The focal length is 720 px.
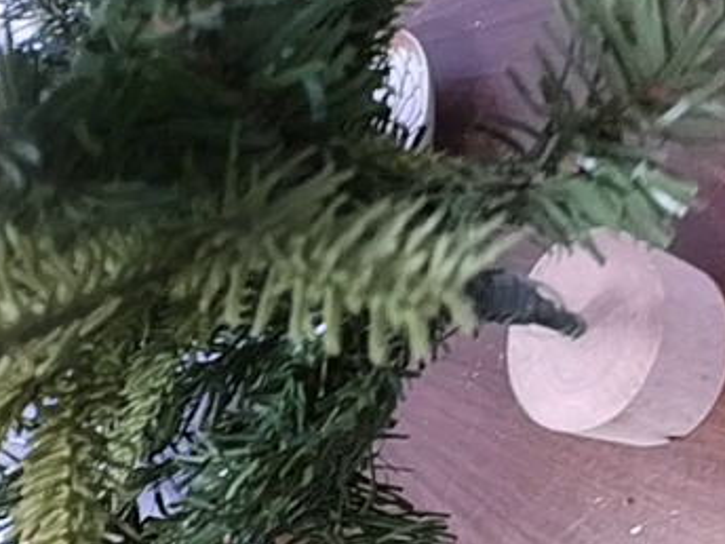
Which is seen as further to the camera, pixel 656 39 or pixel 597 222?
pixel 597 222

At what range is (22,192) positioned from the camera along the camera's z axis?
0.074 metres

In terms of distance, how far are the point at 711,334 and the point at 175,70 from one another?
222 millimetres

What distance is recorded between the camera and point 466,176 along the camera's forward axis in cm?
10.9

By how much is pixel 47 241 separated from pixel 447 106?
0.415 meters

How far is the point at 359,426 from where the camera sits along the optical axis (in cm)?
14.1

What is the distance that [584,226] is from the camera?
102 mm

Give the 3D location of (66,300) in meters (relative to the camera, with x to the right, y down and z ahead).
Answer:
(-0.033, 0.003, 0.075)

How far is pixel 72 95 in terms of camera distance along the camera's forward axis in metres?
0.067

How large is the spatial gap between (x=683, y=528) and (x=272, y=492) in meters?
0.178

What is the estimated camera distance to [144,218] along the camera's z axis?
80 mm

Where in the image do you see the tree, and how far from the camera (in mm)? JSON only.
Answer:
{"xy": [205, 157], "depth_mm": 83}

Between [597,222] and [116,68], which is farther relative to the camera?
[597,222]

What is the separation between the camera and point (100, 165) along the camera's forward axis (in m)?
0.078

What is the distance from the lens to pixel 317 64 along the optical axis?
0.078 meters

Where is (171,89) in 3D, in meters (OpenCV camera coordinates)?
(-0.021, -0.019, 0.073)

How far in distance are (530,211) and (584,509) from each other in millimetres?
216

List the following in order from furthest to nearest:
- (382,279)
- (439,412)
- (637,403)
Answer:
(439,412) → (637,403) → (382,279)
